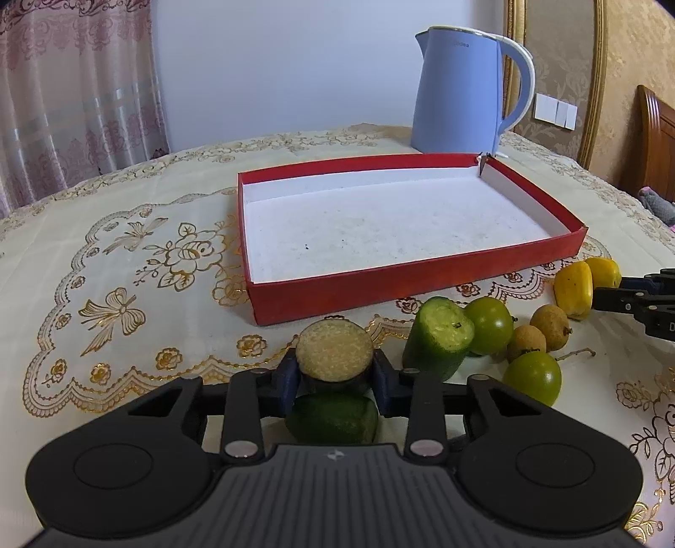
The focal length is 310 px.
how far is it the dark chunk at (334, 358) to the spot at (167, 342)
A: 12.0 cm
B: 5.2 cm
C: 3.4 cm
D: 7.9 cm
A
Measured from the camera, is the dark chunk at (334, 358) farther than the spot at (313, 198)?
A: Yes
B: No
B
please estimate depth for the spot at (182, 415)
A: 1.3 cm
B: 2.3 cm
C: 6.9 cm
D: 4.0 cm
C
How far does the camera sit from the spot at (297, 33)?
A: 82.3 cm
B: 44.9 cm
A
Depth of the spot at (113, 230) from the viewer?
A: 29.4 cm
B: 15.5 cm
A
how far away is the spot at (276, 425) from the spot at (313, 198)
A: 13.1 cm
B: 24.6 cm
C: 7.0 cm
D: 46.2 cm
B
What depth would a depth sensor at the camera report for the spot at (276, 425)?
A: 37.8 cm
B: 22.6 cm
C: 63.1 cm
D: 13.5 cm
D
